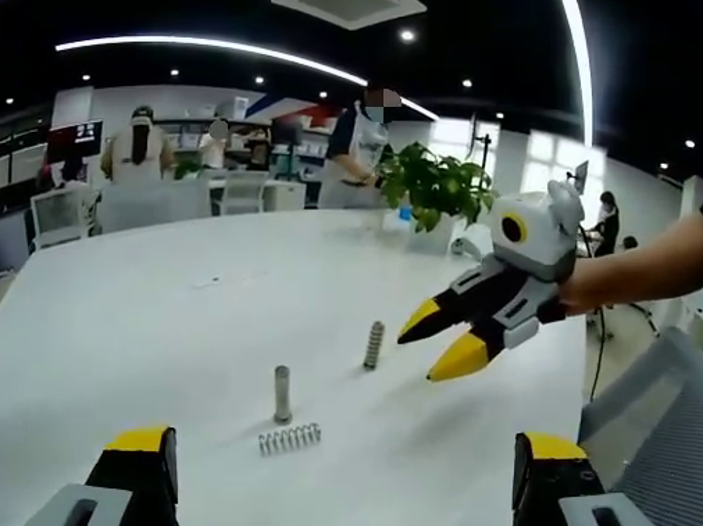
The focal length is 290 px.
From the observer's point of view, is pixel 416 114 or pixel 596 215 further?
pixel 416 114

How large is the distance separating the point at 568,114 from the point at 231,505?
17.581ft

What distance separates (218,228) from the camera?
880 mm

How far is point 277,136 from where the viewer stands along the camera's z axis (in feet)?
12.42

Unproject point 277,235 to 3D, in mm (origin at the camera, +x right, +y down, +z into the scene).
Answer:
(-219, -85, 853)

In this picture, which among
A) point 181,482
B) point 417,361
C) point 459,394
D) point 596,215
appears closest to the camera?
point 181,482

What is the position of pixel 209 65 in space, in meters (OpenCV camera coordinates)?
(-2.458, -3.574, 3.886)

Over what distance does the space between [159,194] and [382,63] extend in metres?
4.43

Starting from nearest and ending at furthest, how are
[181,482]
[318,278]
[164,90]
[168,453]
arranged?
[168,453] < [181,482] < [318,278] < [164,90]

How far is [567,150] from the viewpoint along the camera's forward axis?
378.4 cm

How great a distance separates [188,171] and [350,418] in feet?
11.87

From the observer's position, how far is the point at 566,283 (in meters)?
0.22

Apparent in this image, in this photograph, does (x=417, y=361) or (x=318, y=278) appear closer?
(x=417, y=361)

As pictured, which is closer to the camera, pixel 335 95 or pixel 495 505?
pixel 495 505

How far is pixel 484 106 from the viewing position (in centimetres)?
425.8

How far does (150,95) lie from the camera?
3565 mm

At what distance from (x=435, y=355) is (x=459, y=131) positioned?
18.688 ft

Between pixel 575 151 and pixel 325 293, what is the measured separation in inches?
212.44

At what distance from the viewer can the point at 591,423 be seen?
23.7 cm

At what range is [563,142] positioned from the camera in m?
3.81

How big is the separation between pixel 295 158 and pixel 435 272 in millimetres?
3889

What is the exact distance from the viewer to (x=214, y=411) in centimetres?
21.8

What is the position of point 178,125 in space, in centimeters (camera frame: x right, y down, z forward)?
(-294.8, -248.0, 406.4)
